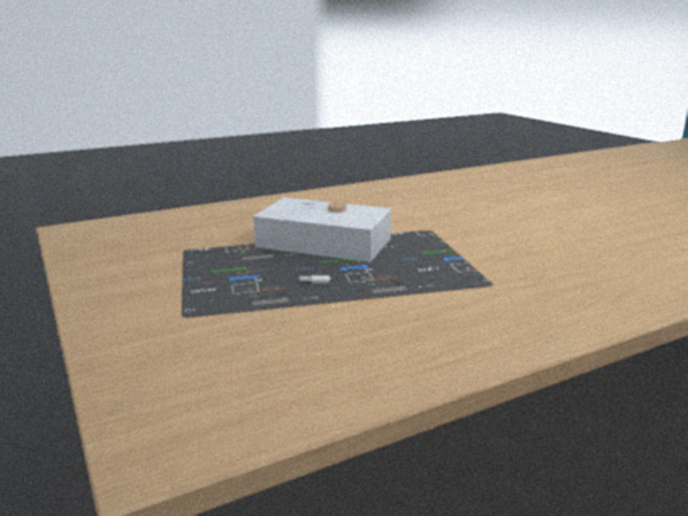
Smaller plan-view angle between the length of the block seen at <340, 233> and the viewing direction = 70°
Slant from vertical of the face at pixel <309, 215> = 89°
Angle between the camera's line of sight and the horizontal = 22°
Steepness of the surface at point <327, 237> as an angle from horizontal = 90°
